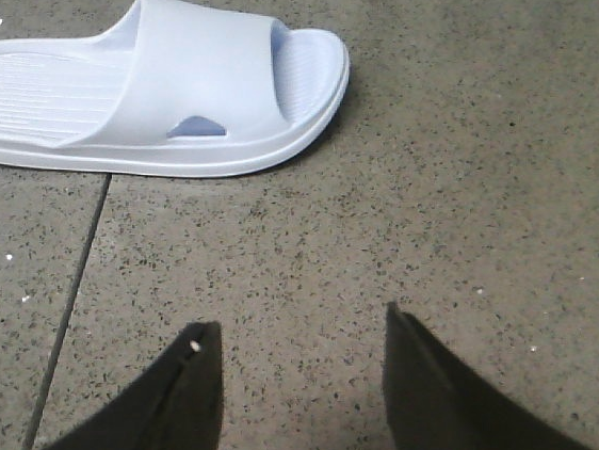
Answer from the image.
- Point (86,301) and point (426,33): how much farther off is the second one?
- about 11.3 centimeters
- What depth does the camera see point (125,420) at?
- about 7.6 centimeters
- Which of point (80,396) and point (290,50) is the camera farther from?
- point (290,50)
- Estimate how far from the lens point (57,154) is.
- about 28.6 centimeters
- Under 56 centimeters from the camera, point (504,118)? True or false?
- true
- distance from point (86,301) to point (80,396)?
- about 4.5 centimeters
